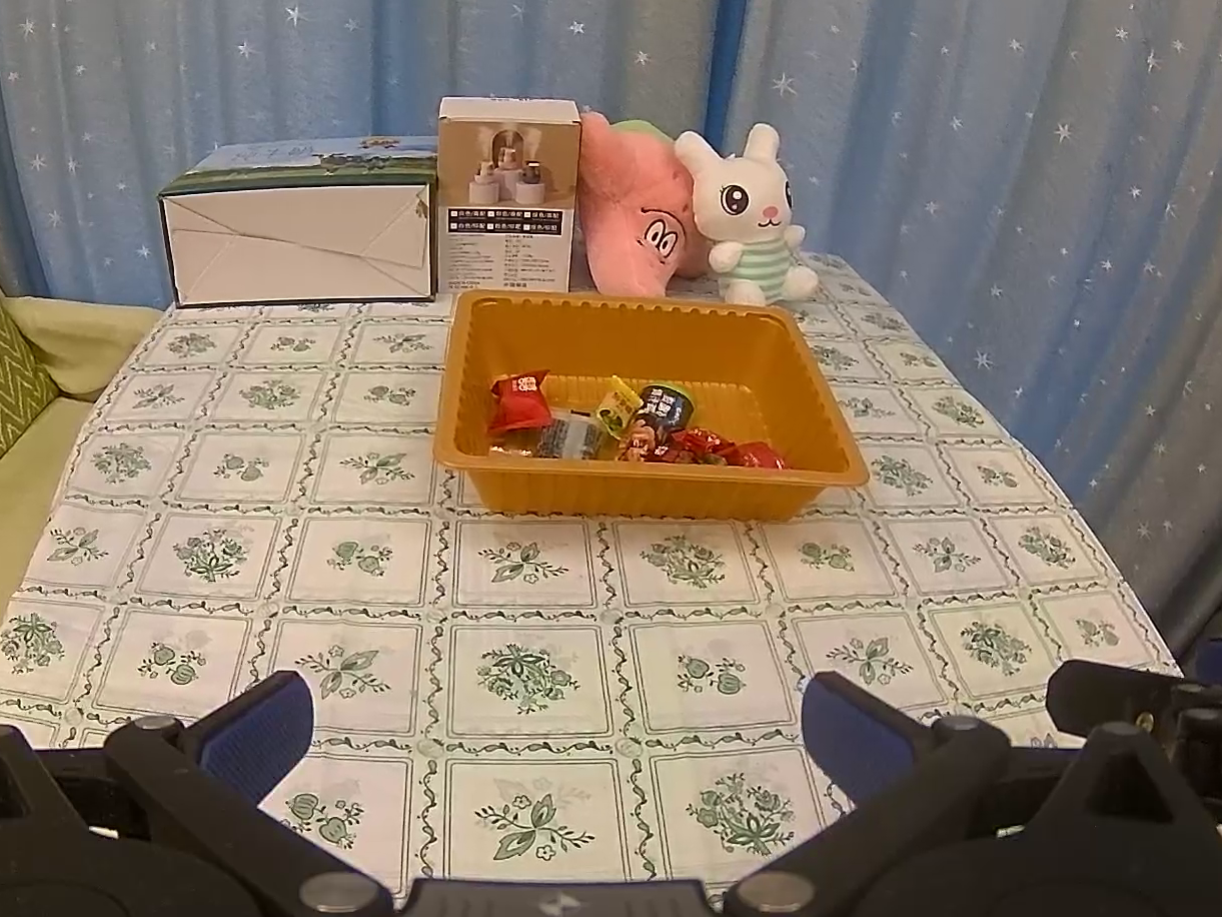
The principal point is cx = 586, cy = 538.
Locate the snacks in 3D relative to the camera. Output x, y, z in centimetres, where the axes are x right, y down, z forward. 4.0, -5.3, 52.7
